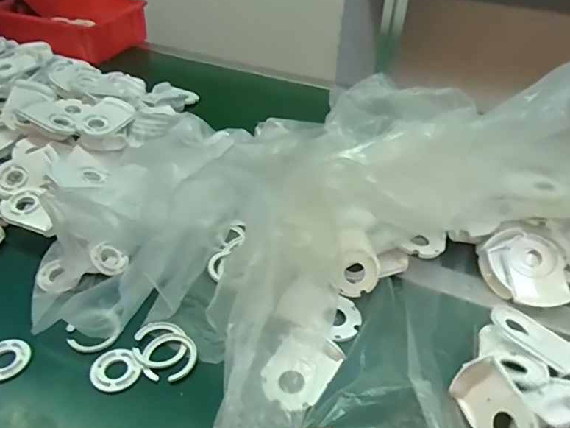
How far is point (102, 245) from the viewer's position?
55.1 cm

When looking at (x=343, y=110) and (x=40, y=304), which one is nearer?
(x=40, y=304)

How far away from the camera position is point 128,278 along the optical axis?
1.616 ft

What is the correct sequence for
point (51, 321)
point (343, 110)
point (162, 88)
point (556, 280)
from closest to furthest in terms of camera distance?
point (51, 321) < point (556, 280) < point (343, 110) < point (162, 88)

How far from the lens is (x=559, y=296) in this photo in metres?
0.540

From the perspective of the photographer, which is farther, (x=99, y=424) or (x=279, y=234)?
(x=279, y=234)

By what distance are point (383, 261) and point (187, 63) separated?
2.980 feet

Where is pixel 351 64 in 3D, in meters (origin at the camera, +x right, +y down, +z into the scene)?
(0.195, -0.441, 1.460)

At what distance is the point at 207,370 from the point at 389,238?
0.807ft

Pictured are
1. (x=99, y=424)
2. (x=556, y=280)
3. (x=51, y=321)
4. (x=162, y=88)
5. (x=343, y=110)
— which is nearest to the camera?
(x=99, y=424)

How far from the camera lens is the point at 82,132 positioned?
66.4 centimetres

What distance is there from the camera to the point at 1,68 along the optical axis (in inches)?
30.09

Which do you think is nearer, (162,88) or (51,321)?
(51,321)

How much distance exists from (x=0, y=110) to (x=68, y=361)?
42.1cm

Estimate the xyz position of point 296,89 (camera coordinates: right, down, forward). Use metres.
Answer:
(0.035, -0.372, 1.473)

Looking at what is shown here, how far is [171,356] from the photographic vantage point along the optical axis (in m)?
0.467

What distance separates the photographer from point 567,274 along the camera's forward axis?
55.6 cm

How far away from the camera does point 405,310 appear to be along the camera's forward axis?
1.662 ft

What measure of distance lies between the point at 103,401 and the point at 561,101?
508 millimetres

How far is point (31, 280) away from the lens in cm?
53.5

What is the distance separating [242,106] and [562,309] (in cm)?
111.8

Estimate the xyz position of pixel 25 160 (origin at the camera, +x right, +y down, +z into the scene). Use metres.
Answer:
(-0.339, -0.069, 0.632)
